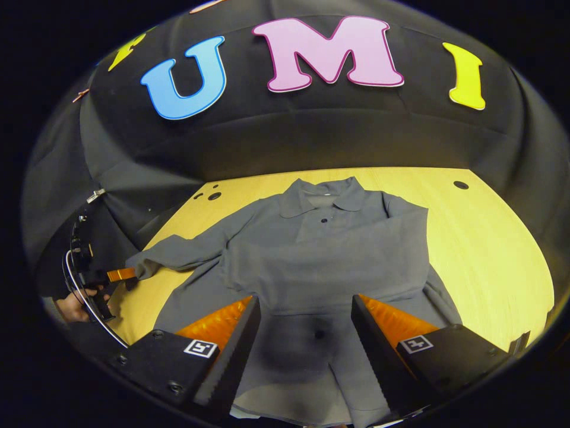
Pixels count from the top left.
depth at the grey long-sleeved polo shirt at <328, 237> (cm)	37.4
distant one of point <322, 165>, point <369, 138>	point <322, 165>
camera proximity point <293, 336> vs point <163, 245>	point <293, 336>
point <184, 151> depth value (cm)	62.5
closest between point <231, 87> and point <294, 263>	point <294, 263>
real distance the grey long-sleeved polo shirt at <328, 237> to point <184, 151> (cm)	63.1
